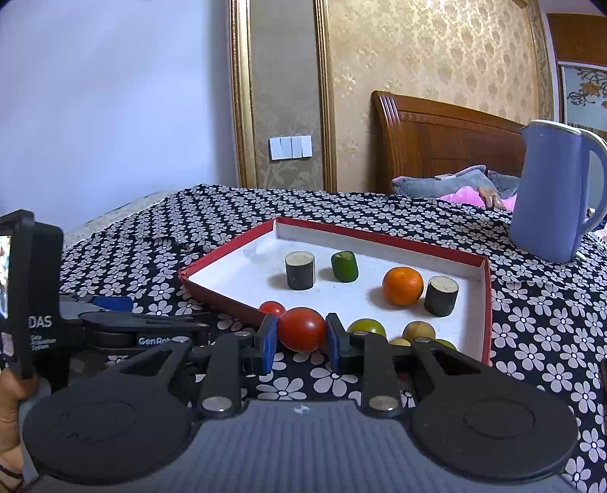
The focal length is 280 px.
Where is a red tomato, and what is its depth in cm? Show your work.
Location: (302, 328)
Edges: (301, 307), (301, 352)
Size in pixels = 352 - 307 = 45 px
True size: about 2.3 cm
Distance from the camera = focal length * true size / size in pixels = 280 * 2.3 / 45 = 14.3 cm
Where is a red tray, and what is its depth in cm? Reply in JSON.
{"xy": [387, 237], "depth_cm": 35.6}
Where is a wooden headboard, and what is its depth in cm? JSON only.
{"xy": [436, 133], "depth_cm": 121.5}
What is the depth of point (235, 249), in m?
0.38
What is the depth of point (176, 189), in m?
1.04
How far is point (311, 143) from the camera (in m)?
1.10
